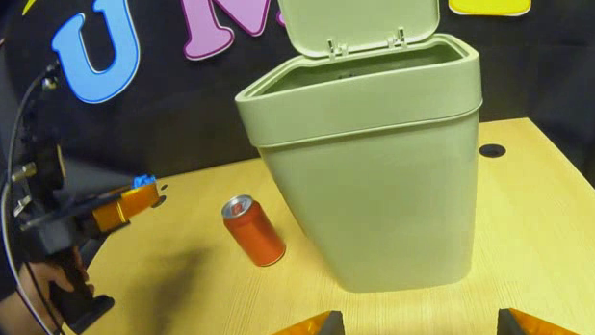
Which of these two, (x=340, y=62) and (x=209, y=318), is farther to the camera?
(x=209, y=318)

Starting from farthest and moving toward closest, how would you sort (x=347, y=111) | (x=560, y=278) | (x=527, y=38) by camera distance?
1. (x=527, y=38)
2. (x=560, y=278)
3. (x=347, y=111)

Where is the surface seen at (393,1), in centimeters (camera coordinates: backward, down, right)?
(-31.0, -22.9, 9.3)

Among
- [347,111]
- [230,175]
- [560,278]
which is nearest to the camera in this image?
[347,111]

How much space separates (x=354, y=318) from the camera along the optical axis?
33.0 centimetres

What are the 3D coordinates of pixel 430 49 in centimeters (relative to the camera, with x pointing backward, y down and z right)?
(-31.4, -16.2, 14.4)

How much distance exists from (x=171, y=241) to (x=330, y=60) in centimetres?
53.7

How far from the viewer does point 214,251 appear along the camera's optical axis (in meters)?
0.556

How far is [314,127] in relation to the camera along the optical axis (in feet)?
0.756

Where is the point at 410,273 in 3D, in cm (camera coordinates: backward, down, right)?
(-31.3, 13.8, 12.2)

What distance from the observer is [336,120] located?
222 mm

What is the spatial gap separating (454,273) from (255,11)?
0.571 meters

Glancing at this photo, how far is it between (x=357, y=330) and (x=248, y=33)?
1.867 feet

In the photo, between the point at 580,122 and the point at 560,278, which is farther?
the point at 580,122

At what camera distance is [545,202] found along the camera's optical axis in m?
0.341

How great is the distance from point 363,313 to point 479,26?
1.815 ft

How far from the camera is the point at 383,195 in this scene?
255mm

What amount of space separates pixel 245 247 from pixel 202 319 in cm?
15.3

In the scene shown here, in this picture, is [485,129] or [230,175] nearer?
[485,129]

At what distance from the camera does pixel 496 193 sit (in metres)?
0.401

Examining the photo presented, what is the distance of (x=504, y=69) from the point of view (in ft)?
1.534

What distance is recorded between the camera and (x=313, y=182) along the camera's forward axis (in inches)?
10.46

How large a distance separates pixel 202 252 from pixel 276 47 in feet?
1.481
